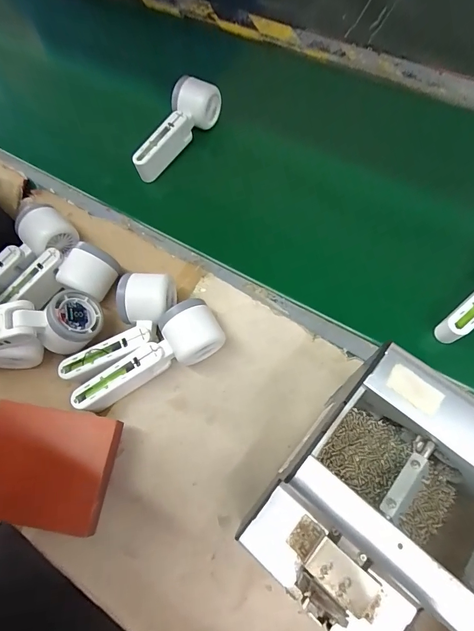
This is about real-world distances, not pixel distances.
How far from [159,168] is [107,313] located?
22.4cm

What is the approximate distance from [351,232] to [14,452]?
1.638ft

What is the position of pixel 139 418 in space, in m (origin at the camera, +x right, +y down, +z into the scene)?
(-0.105, 0.112, 0.387)

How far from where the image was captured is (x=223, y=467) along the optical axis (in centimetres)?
36.5

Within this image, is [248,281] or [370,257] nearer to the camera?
[248,281]

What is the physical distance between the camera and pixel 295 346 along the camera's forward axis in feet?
1.29

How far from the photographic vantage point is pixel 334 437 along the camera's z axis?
0.28 meters

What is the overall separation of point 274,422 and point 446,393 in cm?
18.0

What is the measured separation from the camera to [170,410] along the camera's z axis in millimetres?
386

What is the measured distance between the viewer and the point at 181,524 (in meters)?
0.35

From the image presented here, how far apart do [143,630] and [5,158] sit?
659 millimetres

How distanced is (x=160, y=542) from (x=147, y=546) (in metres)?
0.01

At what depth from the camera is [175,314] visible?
14.67 inches

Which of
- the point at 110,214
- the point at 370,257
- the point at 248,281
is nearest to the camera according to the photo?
the point at 248,281

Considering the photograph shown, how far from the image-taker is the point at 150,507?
14.02 inches

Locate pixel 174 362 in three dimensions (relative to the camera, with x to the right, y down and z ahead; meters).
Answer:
(-0.070, 0.053, 0.400)

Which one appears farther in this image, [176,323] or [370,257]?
[370,257]

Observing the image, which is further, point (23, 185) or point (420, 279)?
point (420, 279)

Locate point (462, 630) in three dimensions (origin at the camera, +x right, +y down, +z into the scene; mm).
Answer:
(121, 169, 191)

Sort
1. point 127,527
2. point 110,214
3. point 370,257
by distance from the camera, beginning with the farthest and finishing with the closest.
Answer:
1. point 370,257
2. point 110,214
3. point 127,527

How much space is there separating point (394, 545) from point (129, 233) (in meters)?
0.44

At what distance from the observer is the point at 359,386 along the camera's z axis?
24.6 cm

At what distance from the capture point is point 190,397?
389mm
